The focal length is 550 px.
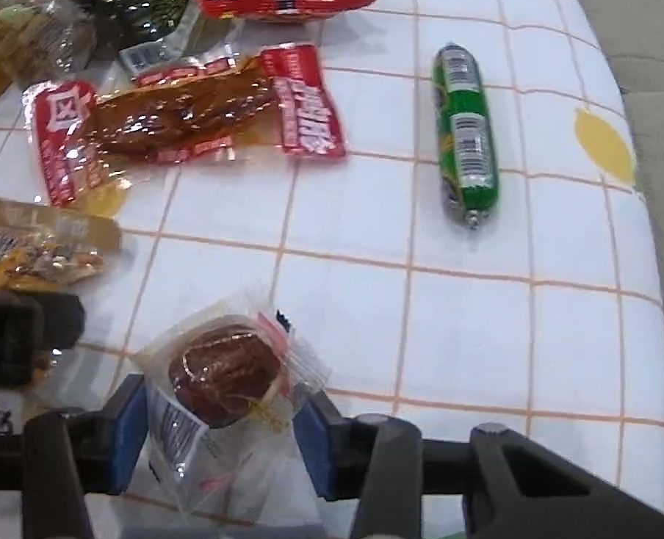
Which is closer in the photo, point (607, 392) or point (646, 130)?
point (607, 392)

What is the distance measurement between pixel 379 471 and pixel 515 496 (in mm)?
21

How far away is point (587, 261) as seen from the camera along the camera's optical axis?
20.6cm

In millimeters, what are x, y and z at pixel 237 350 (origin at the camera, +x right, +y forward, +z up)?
(-24, 138, -21)

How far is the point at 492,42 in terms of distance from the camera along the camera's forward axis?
0.257 meters

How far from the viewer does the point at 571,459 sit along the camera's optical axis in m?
0.175

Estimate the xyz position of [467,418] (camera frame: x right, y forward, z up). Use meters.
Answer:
(0.048, 0.181, -0.050)

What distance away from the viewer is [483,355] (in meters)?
0.191

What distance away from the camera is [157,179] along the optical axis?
218 millimetres

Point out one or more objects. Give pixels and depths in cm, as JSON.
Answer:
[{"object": "round brown sweet", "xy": [225, 377], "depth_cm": 13.5}]

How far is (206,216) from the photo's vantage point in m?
0.212

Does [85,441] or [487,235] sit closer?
[85,441]

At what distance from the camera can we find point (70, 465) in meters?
0.073

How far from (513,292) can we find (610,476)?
79 millimetres

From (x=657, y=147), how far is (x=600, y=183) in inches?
2.53

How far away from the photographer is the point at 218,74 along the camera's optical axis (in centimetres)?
22.8

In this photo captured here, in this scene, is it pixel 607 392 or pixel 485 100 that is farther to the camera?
pixel 485 100

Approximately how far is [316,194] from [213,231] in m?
0.043
